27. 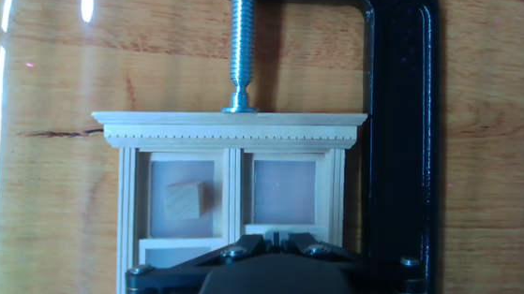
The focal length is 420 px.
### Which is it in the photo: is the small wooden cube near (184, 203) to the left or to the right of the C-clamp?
left

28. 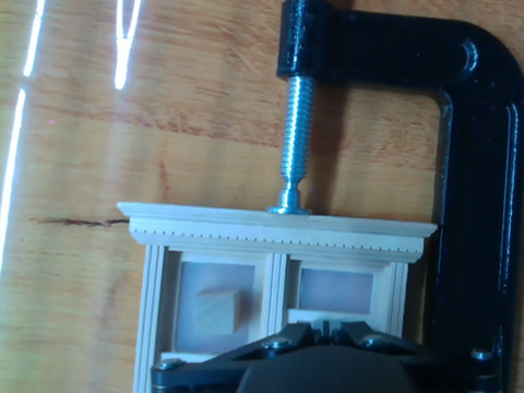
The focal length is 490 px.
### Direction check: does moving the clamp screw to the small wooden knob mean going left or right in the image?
left

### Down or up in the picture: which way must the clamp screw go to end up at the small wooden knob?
down

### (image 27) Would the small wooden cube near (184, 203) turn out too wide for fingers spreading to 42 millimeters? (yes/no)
no

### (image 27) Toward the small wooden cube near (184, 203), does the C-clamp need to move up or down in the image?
down

